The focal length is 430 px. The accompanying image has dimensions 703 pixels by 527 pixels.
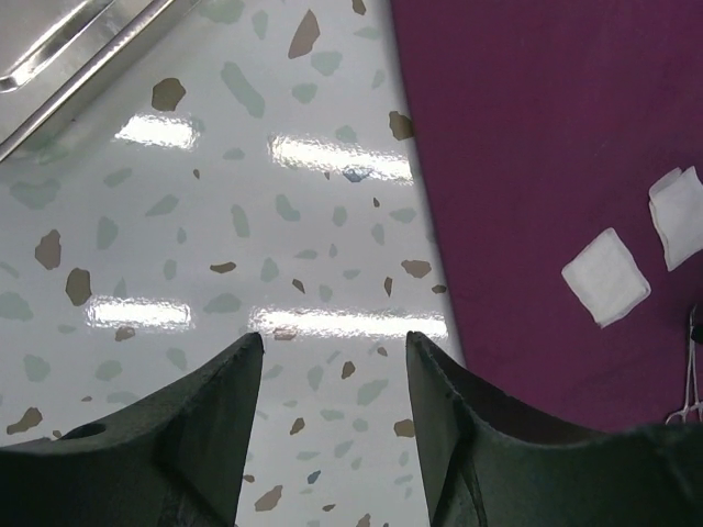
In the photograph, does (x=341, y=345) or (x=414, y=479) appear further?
(x=414, y=479)

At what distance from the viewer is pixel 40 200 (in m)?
0.214

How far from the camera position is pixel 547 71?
273mm

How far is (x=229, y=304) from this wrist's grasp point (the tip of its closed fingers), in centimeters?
12.2

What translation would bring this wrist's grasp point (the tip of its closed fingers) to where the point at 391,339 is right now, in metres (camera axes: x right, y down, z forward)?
(0.030, 0.024, 0.135)

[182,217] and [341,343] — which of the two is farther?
[341,343]

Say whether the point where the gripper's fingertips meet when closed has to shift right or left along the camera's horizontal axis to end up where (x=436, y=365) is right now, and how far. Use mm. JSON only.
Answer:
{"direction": "right", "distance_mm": 28}

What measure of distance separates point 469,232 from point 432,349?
0.556ft

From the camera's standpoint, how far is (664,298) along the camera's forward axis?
1.110 ft

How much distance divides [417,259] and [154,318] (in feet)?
0.530

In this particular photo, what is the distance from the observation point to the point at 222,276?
246 millimetres

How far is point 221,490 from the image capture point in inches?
3.95

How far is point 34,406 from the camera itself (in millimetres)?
232

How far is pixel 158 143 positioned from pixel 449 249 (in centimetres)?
18.1

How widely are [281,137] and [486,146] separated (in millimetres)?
128

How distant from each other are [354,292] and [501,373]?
0.128 meters

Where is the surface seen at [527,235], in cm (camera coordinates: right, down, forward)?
(11.6, -2.2, 29.2)

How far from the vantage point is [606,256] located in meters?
0.314

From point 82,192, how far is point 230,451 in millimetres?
178

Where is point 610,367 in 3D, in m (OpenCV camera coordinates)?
(0.200, 0.079, 0.337)

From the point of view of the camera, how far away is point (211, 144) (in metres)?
0.231

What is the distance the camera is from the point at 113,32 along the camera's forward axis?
0.209 metres

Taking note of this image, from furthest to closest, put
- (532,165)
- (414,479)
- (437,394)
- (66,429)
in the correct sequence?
(414,479), (532,165), (66,429), (437,394)

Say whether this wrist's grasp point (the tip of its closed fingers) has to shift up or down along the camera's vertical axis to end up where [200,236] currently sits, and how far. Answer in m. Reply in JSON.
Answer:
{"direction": "up", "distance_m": 0.041}

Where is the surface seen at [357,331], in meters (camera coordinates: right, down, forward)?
(-0.001, 0.041, 0.275)

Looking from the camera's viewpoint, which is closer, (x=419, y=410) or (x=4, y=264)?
(x=419, y=410)

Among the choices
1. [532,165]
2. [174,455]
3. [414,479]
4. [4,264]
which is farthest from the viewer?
[414,479]
